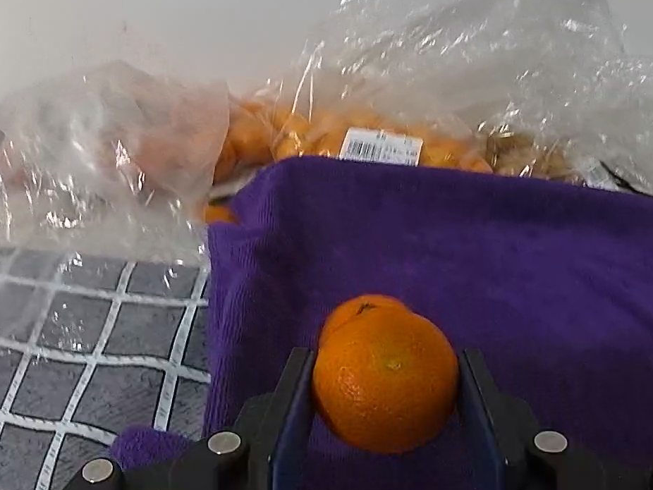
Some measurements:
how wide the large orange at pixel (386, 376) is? 3.6 centimetres
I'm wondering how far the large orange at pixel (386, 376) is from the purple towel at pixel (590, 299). 18.6 centimetres
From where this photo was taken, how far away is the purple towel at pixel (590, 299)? 23.8 centimetres
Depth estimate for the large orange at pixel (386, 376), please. 9.8 centimetres
